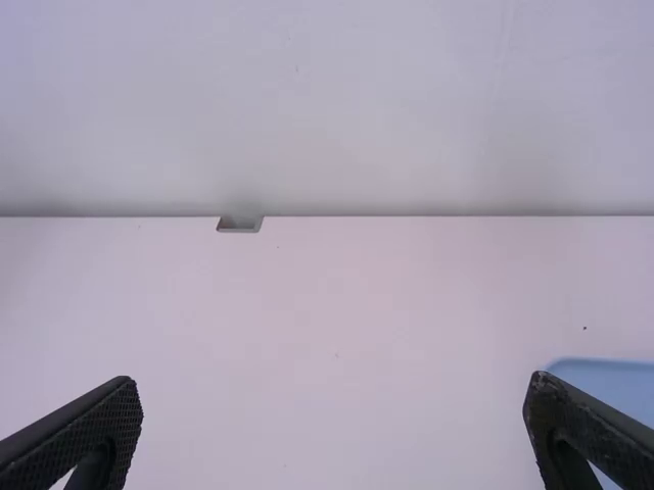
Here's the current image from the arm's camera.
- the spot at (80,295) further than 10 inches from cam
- yes
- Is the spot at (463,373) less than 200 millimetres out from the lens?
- no
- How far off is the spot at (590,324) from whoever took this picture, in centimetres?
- Around 40.2 centimetres.
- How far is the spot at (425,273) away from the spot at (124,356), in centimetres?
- Just about 35.6 centimetres.
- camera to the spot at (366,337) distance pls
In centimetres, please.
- 42.5 centimetres.
